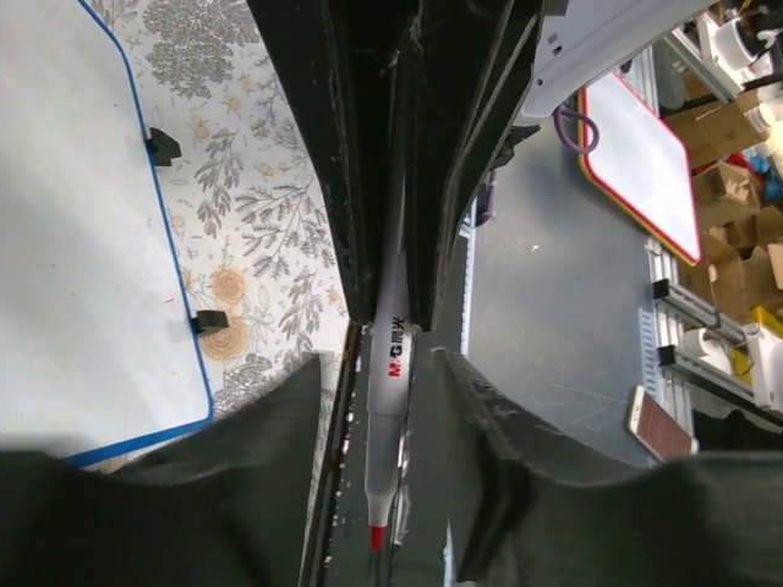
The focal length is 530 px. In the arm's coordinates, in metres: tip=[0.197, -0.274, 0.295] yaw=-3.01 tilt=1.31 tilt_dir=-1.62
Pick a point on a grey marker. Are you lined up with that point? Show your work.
Grey marker: pixel (389, 367)
Spot straight below the gripper: (382, 365)
Gap right in the image ≈ -0.007 m
Gap up in the image ≈ -0.005 m
Image right, in the arm's axes = (cos(yaw), sin(yaw)) = (cos(-3.01), sin(-3.01)) = (-0.991, -0.131)
Image up, in the arm's axes = (-sin(yaw), cos(yaw)) = (0.131, -0.991)
Move = gap right × image right + gap up × image up = -0.007 × (-0.991, -0.131) + (-0.005) × (0.131, -0.991) = (0.006, 0.006) m
Target = tip + move = (0.197, -0.274) + (0.006, 0.006) = (0.203, -0.268) m
Distance to move = √(0.006² + 0.006²) = 0.008 m
Lined up (within 0.02 m)? 0.008 < 0.02, so yes
